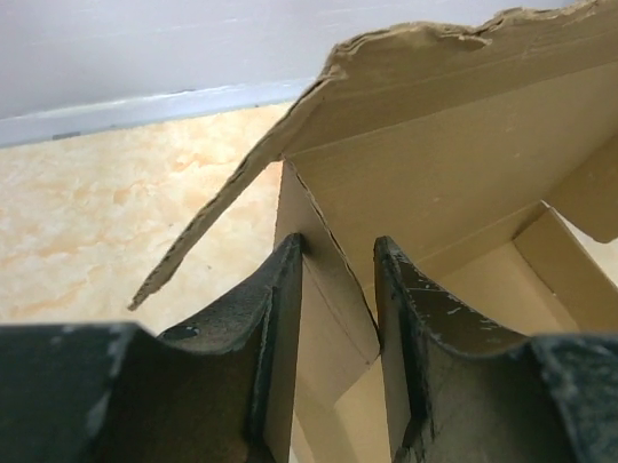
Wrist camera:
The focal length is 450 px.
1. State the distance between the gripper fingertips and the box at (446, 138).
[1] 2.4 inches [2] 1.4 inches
1
